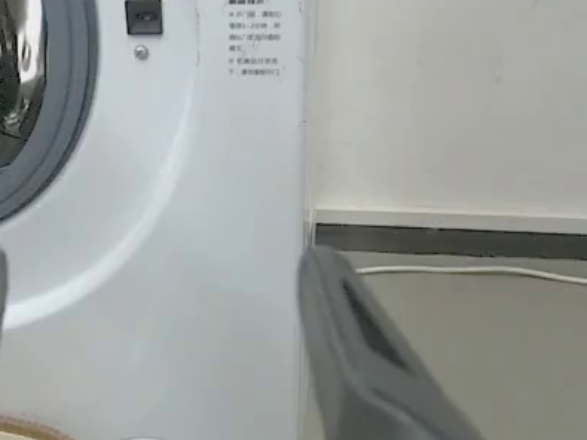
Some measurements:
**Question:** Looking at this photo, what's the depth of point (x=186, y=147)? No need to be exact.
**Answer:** 45 cm

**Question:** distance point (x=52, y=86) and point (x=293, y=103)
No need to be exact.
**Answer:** 15 cm

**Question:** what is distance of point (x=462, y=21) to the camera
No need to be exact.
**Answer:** 95 cm

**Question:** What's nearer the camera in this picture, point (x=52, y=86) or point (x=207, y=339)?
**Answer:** Point (x=52, y=86)

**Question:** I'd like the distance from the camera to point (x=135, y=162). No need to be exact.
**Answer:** 48 cm

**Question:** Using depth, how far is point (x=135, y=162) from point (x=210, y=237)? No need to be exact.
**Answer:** 7 cm

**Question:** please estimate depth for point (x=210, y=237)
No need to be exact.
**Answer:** 48 cm

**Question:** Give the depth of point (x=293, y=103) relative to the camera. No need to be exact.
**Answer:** 43 cm

